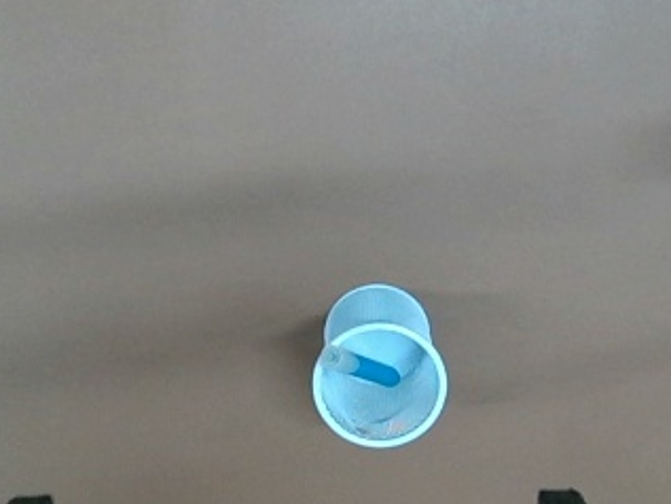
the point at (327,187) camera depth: 621 mm
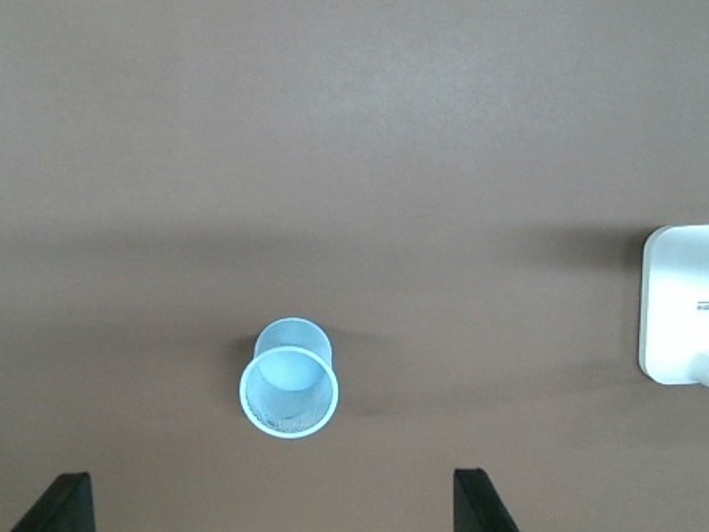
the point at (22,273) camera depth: 616 mm
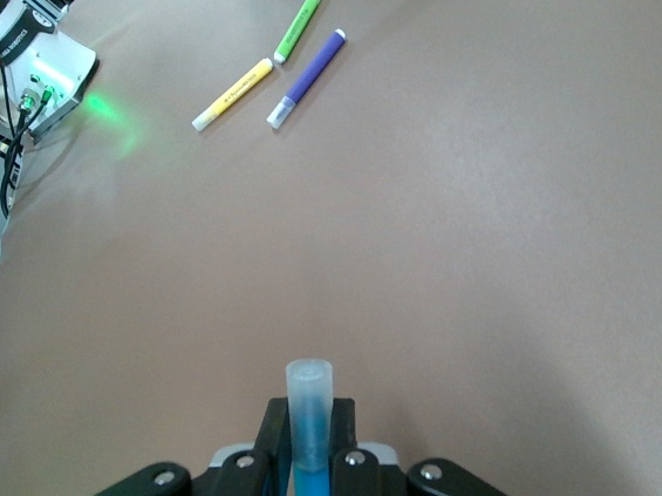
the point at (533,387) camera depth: 254 mm
